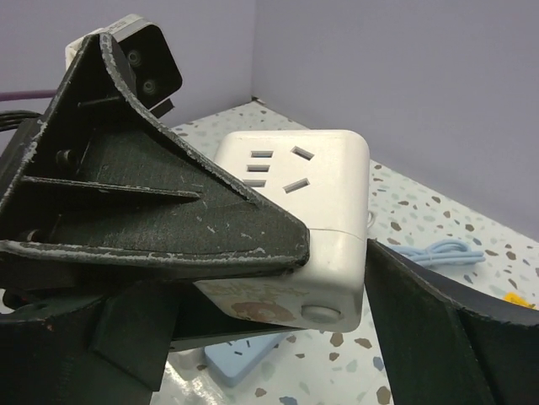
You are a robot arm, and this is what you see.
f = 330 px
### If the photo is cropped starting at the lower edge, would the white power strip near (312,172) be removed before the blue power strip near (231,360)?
No

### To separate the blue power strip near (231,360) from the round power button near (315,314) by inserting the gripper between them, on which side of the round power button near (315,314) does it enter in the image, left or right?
Left

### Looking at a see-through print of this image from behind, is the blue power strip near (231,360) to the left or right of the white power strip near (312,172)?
Right

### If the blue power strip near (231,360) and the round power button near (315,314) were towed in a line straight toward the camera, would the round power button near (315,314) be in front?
Yes

